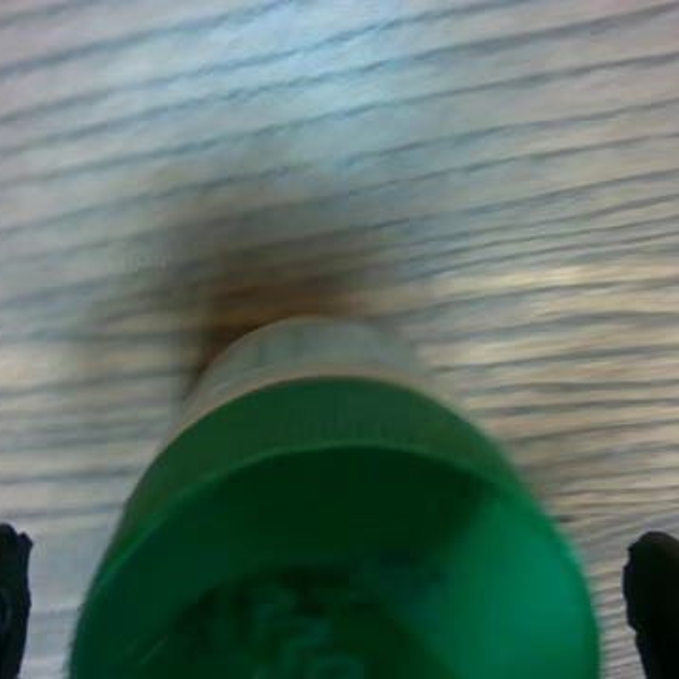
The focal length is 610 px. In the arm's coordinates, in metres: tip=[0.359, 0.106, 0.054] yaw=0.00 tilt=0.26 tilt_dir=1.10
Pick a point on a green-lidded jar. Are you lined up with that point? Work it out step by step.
Green-lidded jar: at (338, 549)
Where the gripper would land: (342, 561)
Offset right in the image ≈ -0.003 m
Offset up in the image ≈ 0.016 m
Image right, in the arm's axes = (cos(yaw), sin(yaw)) = (cos(0.00), sin(0.00)) = (1.000, 0.000)
Image up, in the arm's axes = (-sin(yaw), cos(yaw)) = (0.000, 1.000)
Move = offset right × image right + offset up × image up = -0.003 × (1.000, 0.000) + 0.016 × (0.000, 1.000) = (-0.003, 0.016) m
Goal = tip + move = (0.359, 0.106) + (-0.003, 0.016) = (0.356, 0.122) m
Distance to move = √((-0.003)² + 0.016²) = 0.016 m
Lined up (within 0.02 m)? 0.016 < 0.02, so yes
